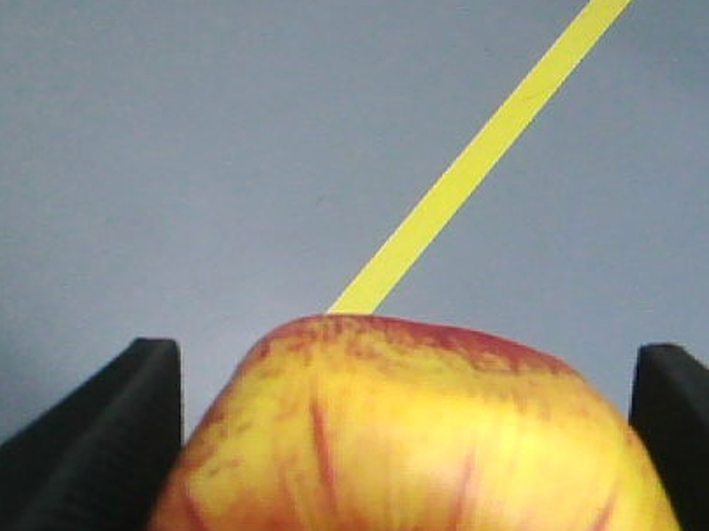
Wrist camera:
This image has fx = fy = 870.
Please report the distance between the lens and the spot at pixel [25, 165]. A rough figure will do. -> 153 centimetres
Please report the distance between the lens and the spot at pixel [634, 521]. A rough figure will do. -> 8 centimetres
Please report the distance between the lens and the spot at pixel [404, 148]. A rough figure will do. -> 134 centimetres
Please report the distance between the lens and the spot at pixel [357, 484]. A rough figure will do. -> 9 centimetres
